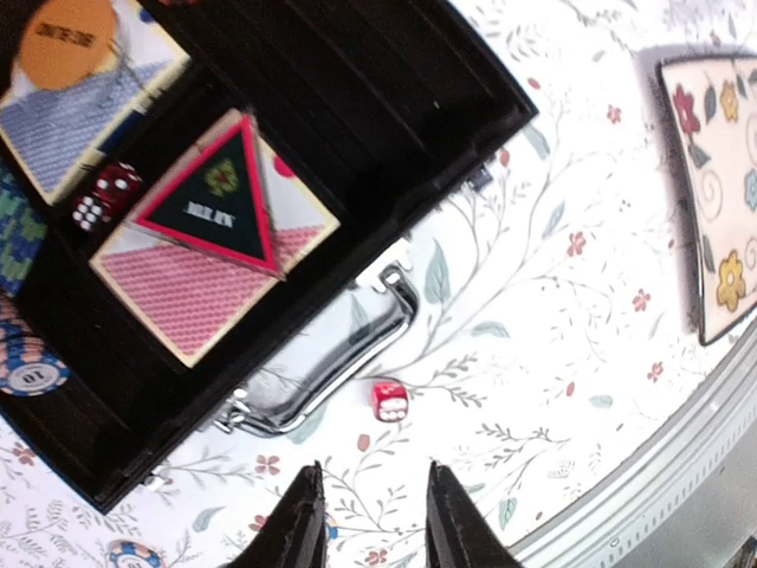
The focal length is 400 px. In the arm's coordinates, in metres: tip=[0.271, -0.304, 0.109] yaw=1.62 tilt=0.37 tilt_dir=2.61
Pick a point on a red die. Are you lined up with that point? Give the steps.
Red die: pixel (390, 395)
Going straight down, the gripper lands at: (334, 358)
Error right in the picture ≈ 0.027 m
Error up in the picture ≈ -0.019 m
Picture right, in the arm's axes = (cos(yaw), sin(yaw)) = (cos(1.62), sin(1.62)) = (-0.049, 0.999)
Picture up, in the arm's axes = (-sin(yaw), cos(yaw)) = (-0.999, -0.049)
Move = error right × picture right + error up × picture up = 0.027 × (-0.049, 0.999) + (-0.019) × (-0.999, -0.049) = (0.018, 0.028) m
Goal = tip + move = (0.271, -0.304) + (0.018, 0.028) = (0.289, -0.276) m
Distance to move = √(0.018² + 0.028²) = 0.033 m
Lined up (within 0.02 m)? 0.033 ≥ 0.02, so no
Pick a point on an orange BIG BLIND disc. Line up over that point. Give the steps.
Orange BIG BLIND disc: pixel (66, 38)
Going straight down, the gripper lands at: (334, 358)
Error right in the picture ≈ -0.118 m
Error up in the picture ≈ 0.149 m
Picture right, in the arm's axes = (cos(yaw), sin(yaw)) = (cos(1.62), sin(1.62)) = (-0.049, 0.999)
Picture up, in the arm's axes = (-sin(yaw), cos(yaw)) = (-0.999, -0.049)
Move = error right × picture right + error up × picture up = -0.118 × (-0.049, 0.999) + 0.149 × (-0.999, -0.049) = (-0.143, -0.125) m
Goal = tip + move = (0.271, -0.304) + (-0.143, -0.125) = (0.128, -0.429) m
Distance to move = √((-0.143)² + (-0.125)²) = 0.190 m
Lined up to begin with (within 0.02 m)? 0.190 ≥ 0.02, so no
